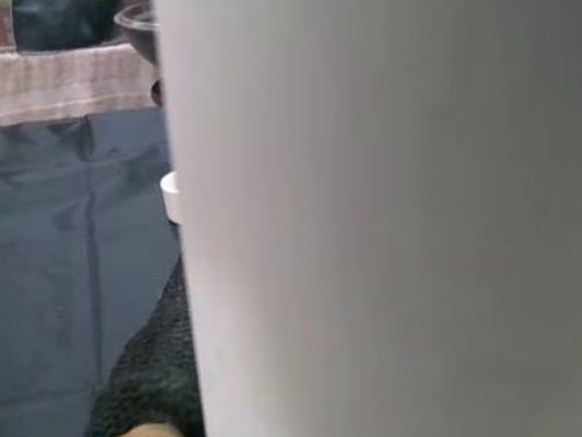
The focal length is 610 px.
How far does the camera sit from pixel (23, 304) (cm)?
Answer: about 46 cm
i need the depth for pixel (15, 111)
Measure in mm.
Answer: about 1238 mm
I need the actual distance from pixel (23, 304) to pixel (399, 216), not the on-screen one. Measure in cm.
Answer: about 46 cm
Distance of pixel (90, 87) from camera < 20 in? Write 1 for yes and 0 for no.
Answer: 0
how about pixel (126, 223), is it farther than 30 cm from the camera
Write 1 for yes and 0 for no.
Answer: 1
